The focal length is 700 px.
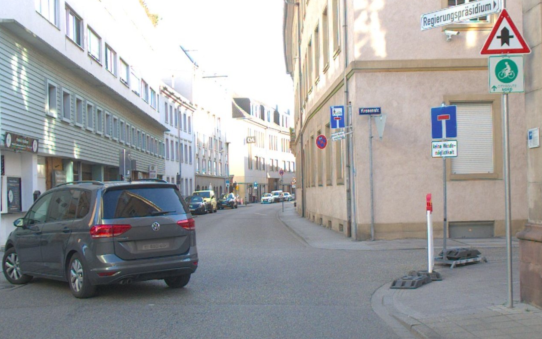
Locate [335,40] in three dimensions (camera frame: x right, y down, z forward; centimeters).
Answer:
(227, -430, 2468)

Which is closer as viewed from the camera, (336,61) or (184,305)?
(184,305)

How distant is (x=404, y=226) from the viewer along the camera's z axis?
20.5 meters

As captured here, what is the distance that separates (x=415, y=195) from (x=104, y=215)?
12853 mm

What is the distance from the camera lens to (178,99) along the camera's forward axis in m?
63.2

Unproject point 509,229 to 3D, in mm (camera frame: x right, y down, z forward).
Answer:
(6960, 1651, 20378)

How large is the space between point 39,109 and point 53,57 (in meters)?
2.28

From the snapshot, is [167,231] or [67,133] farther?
[67,133]

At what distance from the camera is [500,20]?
8163 mm

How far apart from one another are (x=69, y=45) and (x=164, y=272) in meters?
21.1

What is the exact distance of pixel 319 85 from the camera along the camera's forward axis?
29.8 metres

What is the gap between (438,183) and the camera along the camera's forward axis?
20541 millimetres

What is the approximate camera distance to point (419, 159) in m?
20.5

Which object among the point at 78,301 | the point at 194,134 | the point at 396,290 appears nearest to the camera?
the point at 78,301

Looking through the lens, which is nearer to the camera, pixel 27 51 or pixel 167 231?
pixel 167 231

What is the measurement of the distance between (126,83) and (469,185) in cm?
2616

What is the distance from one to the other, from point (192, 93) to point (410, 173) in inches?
2100

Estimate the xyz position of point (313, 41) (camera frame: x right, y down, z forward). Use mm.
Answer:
(1897, -5510, 31736)

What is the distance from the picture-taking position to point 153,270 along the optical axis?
31.0 ft

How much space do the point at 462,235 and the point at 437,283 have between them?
1011 cm

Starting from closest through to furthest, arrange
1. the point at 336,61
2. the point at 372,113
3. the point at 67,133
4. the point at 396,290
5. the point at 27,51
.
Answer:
1. the point at 396,290
2. the point at 372,113
3. the point at 27,51
4. the point at 336,61
5. the point at 67,133

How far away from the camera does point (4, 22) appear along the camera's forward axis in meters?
20.0

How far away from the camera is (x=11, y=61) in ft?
68.5
